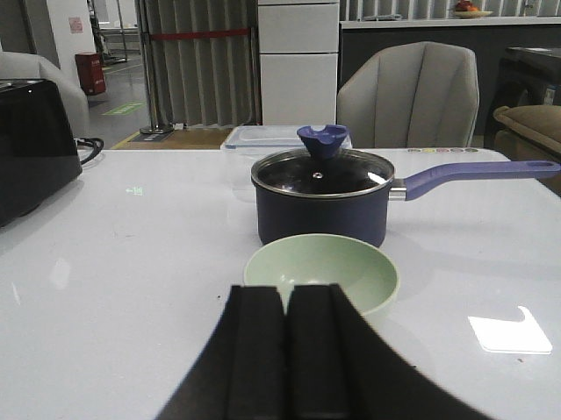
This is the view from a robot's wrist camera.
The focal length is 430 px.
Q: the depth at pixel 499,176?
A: About 48.5 centimeters.
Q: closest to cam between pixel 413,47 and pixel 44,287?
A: Pixel 44,287.
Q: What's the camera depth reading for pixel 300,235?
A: About 43.5 centimeters.
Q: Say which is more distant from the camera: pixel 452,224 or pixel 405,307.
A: Pixel 452,224.
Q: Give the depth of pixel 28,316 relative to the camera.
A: About 42.5 centimeters.
